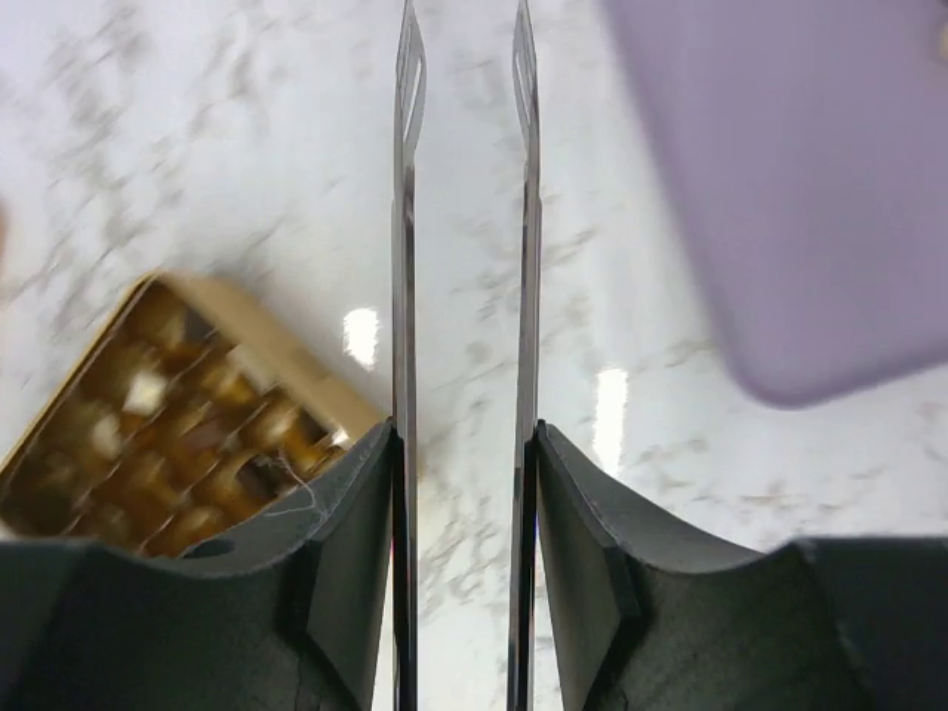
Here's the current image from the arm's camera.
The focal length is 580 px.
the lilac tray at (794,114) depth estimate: 29.8cm
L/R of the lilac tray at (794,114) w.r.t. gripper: Right
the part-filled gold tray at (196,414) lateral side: Left
